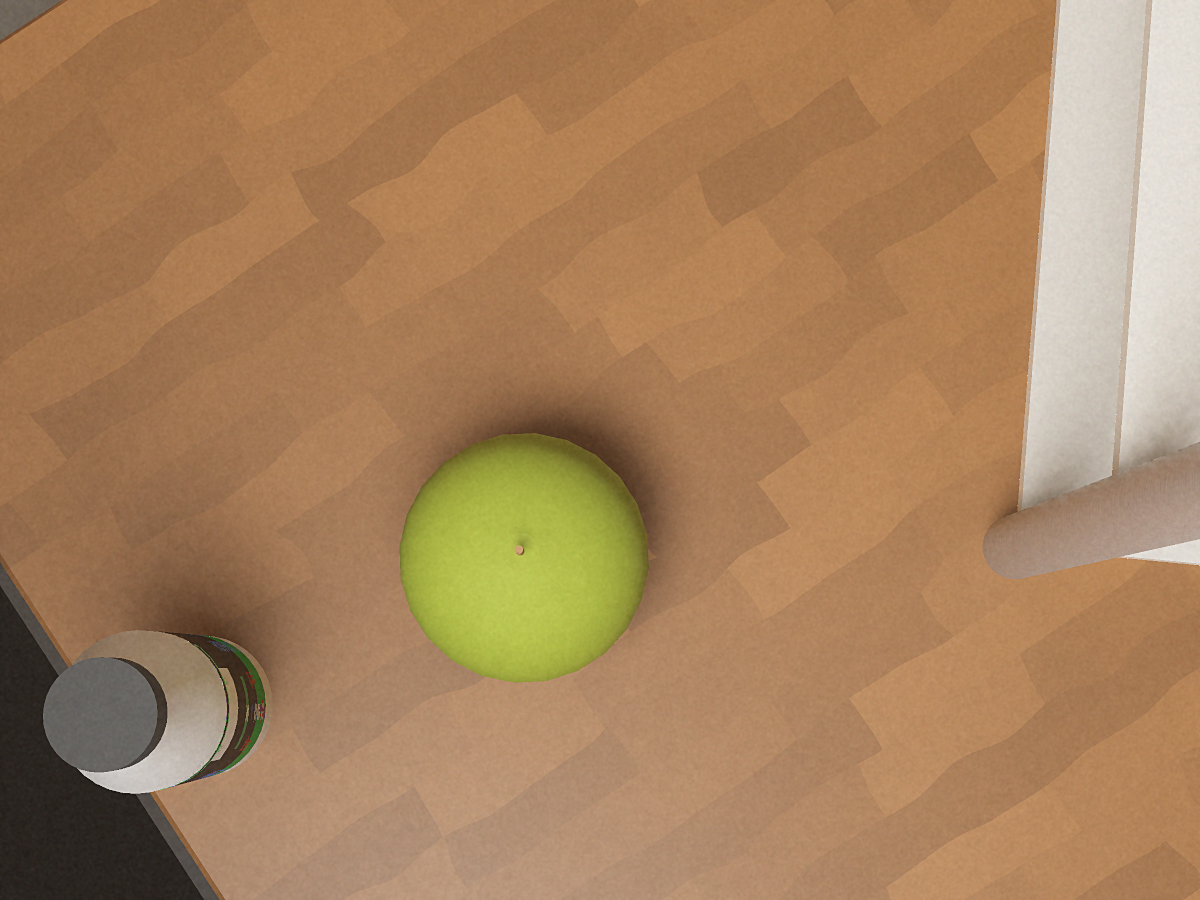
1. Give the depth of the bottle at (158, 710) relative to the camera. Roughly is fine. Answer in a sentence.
The z-distance from the camera to the bottle at (158, 710) is 56 centimetres.
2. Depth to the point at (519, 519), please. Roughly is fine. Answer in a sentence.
From where the picture was taken, the point at (519, 519) is about 63 centimetres away.
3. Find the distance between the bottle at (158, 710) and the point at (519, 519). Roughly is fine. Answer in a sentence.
The distance of the bottle at (158, 710) from the point at (519, 519) is about 13 centimetres.
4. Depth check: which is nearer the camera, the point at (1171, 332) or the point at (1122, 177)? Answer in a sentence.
Of the point at (1122, 177) and the point at (1171, 332), the one nearer the lens is the point at (1171, 332).
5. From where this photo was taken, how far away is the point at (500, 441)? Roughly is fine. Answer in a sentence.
The depth of the point at (500, 441) is 65 centimetres.
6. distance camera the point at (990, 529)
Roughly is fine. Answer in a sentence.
The depth at the point at (990, 529) is 70 centimetres.
